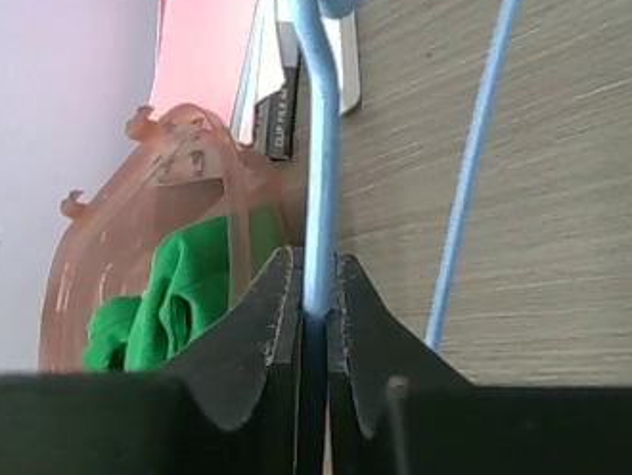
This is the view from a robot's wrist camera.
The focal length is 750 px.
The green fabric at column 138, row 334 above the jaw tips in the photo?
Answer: no
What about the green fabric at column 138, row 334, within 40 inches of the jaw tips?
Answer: yes
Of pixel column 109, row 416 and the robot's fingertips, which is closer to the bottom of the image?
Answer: pixel column 109, row 416
